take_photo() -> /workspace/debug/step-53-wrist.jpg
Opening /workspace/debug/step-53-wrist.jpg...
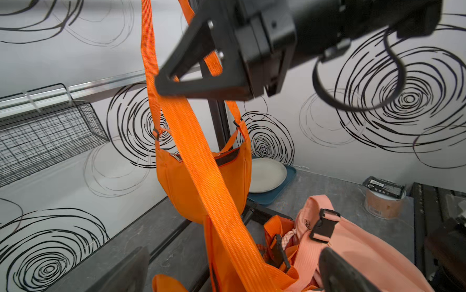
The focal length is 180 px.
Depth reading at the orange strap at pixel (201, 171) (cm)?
The camera is 15.2 cm from the orange strap at pixel (201, 171).

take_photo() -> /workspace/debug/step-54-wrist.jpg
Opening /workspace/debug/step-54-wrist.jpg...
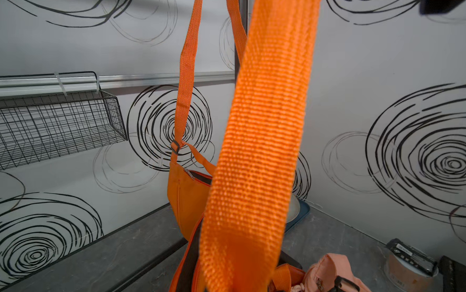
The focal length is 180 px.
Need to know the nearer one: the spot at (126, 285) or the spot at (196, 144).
Going with the spot at (126, 285).

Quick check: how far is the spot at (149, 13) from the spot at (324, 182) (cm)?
Close to 75.2 cm.

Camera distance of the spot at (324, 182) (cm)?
I'd estimate 63.7 cm.

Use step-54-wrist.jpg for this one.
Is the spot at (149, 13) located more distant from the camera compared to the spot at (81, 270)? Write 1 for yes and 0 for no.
1

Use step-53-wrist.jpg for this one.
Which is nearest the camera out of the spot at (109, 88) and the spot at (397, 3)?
The spot at (397, 3) is closer to the camera.

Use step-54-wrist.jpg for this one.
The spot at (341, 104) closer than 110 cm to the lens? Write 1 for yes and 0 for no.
1

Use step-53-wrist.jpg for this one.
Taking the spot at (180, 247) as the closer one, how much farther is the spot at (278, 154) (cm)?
31.1 cm more distance.

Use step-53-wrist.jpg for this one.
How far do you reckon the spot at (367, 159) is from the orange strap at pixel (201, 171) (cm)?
It's about 61.9 cm.

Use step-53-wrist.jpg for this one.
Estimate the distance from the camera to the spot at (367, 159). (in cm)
Looks like 56.5 cm.

